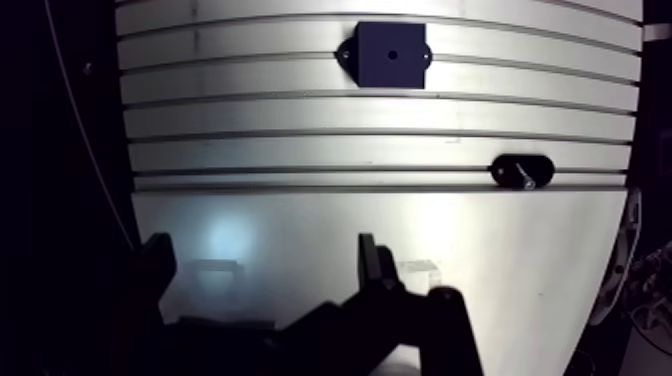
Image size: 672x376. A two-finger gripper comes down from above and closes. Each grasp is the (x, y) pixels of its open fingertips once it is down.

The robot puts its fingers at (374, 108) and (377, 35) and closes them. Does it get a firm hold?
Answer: No

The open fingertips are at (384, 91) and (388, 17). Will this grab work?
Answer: Yes

